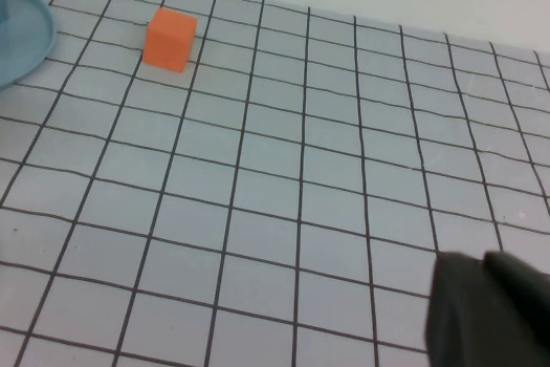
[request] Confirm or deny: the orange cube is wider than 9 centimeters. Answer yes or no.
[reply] no
